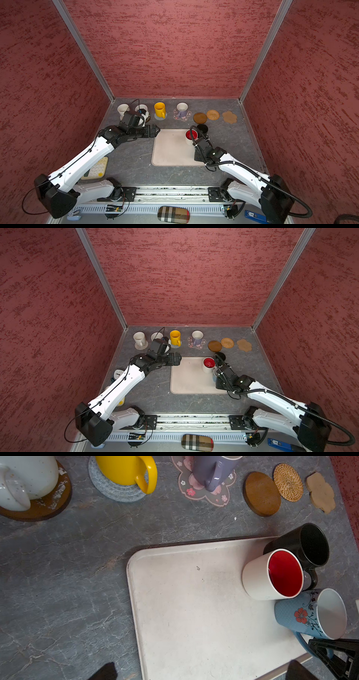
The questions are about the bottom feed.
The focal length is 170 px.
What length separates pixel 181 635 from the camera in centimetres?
30.2

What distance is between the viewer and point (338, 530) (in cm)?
48.5

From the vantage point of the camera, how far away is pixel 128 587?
300mm

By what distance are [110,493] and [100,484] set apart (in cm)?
2.0

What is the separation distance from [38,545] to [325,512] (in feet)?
2.272

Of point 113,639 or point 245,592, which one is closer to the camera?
point 113,639

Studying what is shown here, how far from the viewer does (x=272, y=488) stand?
0.426m

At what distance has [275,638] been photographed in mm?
347

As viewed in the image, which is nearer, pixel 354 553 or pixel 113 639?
pixel 113 639

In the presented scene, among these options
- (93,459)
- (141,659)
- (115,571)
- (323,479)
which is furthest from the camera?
(323,479)

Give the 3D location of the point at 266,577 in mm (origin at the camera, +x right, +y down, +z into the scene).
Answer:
(150, 15, 283)

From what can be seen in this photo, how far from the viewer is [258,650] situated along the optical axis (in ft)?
1.087

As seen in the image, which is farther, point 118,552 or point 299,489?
point 299,489

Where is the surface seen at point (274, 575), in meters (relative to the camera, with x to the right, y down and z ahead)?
(0.207, 0.015, 0.353)

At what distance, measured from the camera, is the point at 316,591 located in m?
0.283

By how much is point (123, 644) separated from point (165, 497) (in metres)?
0.260

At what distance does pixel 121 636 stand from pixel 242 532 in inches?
12.19

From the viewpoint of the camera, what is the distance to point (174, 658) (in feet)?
0.952

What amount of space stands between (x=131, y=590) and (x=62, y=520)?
0.484 ft

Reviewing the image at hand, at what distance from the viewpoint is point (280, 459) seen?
0.474 meters

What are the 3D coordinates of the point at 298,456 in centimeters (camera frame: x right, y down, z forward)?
(37.1, -32.3, 50.0)

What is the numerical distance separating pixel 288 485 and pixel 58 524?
53.4cm

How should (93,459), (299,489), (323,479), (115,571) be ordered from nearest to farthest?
(115,571) < (93,459) < (299,489) < (323,479)
